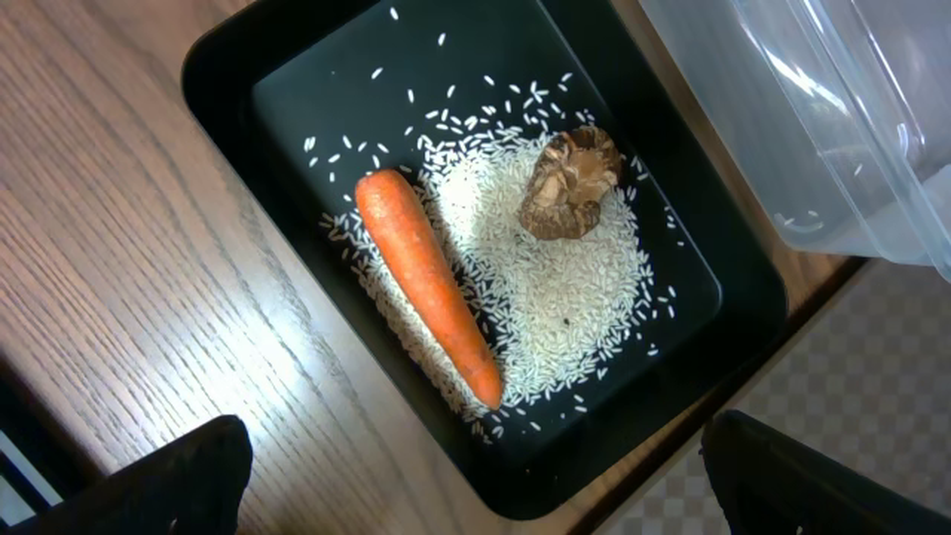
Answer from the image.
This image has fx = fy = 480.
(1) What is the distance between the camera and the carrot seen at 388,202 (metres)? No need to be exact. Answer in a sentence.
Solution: Looking through the camera, the carrot seen at 388,202 is about 0.23 m away.
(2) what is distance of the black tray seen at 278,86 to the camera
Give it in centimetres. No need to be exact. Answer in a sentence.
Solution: In camera coordinates, the black tray seen at 278,86 has a depth of 25 cm.
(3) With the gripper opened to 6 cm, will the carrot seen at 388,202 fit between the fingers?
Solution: yes
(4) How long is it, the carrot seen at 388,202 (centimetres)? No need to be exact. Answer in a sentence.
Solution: In real life, the carrot seen at 388,202 is about 13 cm long.
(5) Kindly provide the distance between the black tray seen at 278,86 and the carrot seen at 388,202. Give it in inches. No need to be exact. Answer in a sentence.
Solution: A string stretched from the black tray seen at 278,86 to the carrot seen at 388,202 would measure 4 in.
